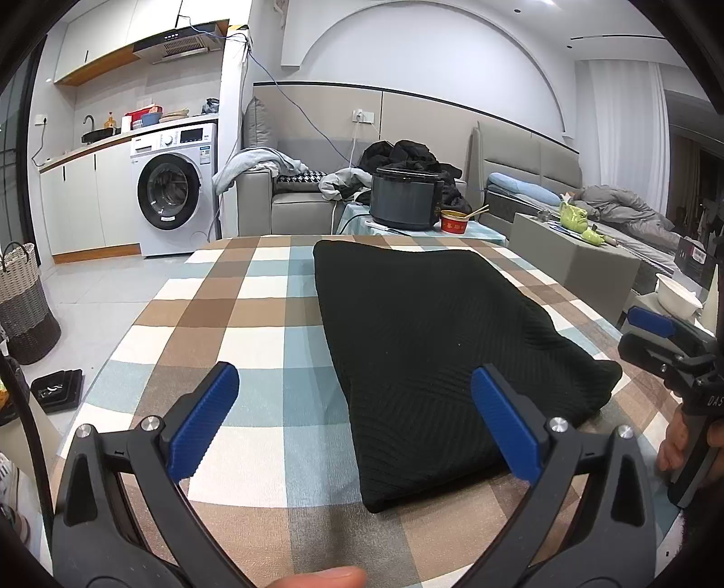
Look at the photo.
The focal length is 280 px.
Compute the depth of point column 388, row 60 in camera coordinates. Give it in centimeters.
~196.6 centimeters
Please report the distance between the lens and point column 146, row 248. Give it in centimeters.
~175.3 centimeters
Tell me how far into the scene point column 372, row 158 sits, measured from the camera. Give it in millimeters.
~2141 millimeters
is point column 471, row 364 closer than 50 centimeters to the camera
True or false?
true
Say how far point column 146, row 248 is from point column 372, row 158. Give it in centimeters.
~200.2 centimeters
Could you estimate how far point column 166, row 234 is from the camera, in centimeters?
~175.5 centimeters
